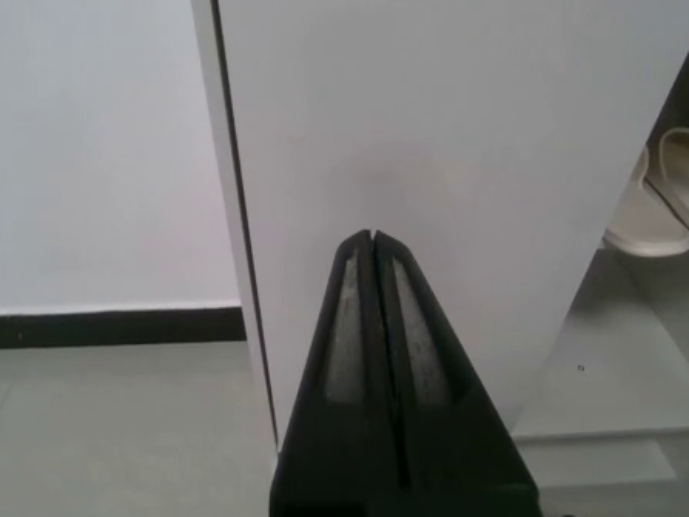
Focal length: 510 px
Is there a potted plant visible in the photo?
No, there is no potted plant visible in the photo.

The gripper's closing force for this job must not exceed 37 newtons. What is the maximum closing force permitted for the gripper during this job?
The maximum permitted closing force is 37 newtons.

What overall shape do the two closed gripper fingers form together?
Together they form a tapered, roughly triangular shape that narrows towards the tip.

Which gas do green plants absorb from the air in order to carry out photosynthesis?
Green plants absorb carbon dioxide from the air for photosynthesis.

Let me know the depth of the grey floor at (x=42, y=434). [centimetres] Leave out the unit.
75.4

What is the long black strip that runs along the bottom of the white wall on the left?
It is a baseboard, also known as a skirting board.

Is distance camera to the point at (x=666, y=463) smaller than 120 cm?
yes

